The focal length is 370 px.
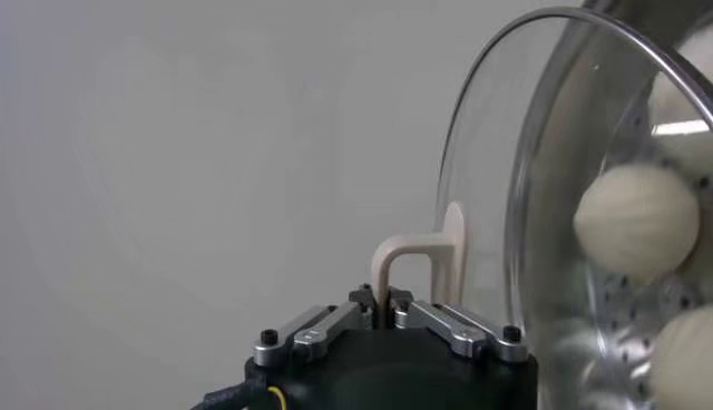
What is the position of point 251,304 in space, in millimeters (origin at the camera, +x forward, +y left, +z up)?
(548, 163, -144)

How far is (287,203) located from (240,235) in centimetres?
8.7

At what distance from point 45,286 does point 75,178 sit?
0.585ft

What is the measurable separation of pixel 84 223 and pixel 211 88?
0.946 feet

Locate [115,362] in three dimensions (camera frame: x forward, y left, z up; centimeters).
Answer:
(56.2, 38.0, -23.9)

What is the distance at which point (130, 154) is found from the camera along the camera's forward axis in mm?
547

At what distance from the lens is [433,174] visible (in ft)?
1.73

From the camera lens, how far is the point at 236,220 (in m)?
0.54

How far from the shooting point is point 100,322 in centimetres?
56.3

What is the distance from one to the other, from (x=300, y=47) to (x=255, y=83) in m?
0.08

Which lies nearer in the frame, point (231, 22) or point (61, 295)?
point (231, 22)

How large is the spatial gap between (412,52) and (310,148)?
0.20 meters

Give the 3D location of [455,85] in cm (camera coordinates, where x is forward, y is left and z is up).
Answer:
(51.7, -13.5, 17.4)

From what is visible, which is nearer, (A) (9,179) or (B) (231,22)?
(B) (231,22)

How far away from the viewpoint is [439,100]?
20.37 inches

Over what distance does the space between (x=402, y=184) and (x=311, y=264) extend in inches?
7.02

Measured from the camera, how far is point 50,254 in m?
0.56

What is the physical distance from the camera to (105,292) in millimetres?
562

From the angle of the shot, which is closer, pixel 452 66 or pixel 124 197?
pixel 452 66

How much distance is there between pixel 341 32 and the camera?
0.52 metres

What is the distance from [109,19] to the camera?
1.763ft
